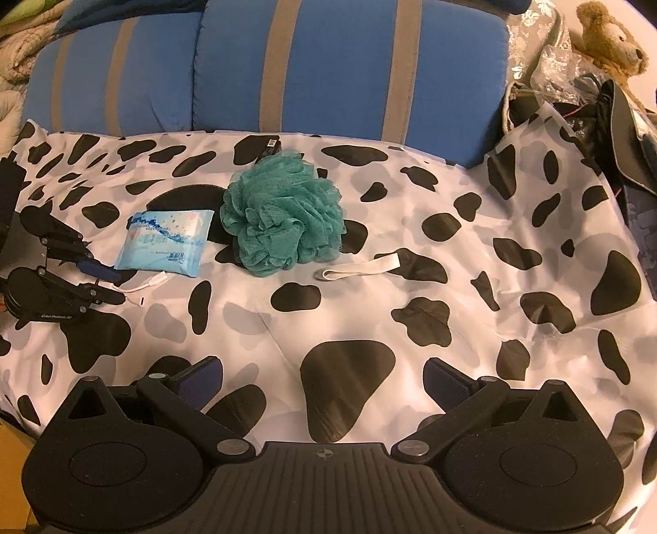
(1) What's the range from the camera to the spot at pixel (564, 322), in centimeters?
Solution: 25.9 centimeters
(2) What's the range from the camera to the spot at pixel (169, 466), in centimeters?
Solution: 4.7 centimeters
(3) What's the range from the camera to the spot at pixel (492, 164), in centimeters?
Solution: 42.9 centimeters
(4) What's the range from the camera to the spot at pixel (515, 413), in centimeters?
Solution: 7.5 centimeters
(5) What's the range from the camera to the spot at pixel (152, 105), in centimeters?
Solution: 48.7 centimeters
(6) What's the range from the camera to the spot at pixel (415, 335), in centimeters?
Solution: 26.4 centimeters
